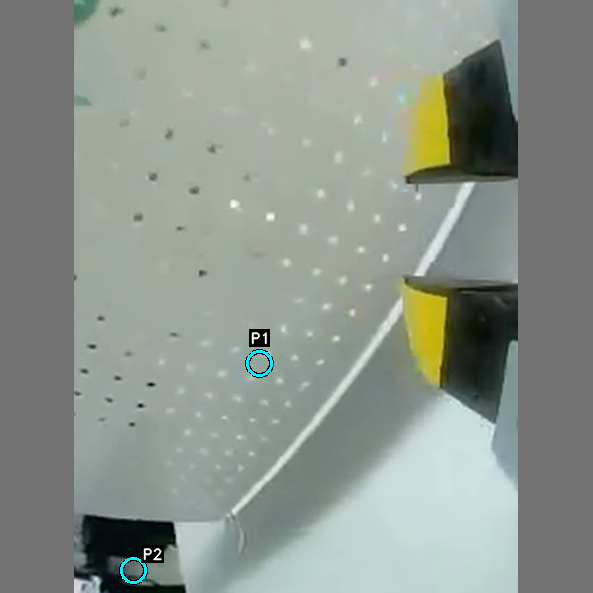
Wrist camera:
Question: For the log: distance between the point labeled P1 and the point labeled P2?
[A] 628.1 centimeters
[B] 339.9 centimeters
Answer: B

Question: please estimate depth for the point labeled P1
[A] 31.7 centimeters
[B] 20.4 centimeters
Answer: A

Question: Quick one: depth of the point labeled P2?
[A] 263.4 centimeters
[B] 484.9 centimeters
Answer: A

